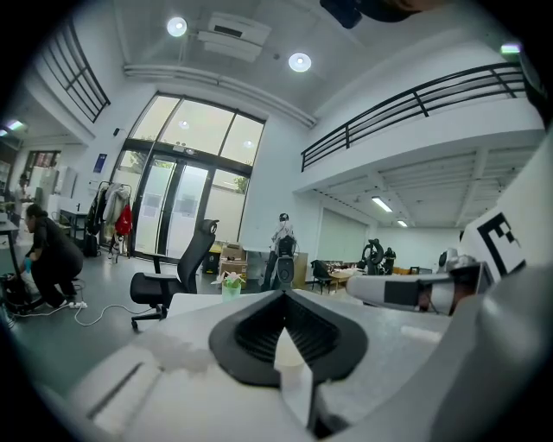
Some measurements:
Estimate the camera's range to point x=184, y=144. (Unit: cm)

It's roughly 242.8 centimetres from the lens.

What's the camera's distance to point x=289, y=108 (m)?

Maybe 2.991 metres.

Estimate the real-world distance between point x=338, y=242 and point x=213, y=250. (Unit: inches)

Estimated: 149.2 inches.

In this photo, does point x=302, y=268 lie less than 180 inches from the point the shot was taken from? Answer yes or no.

Yes

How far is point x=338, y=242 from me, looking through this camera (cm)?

422.0 centimetres from the camera.

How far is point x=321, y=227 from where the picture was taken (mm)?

Its depth is about 3888 millimetres.

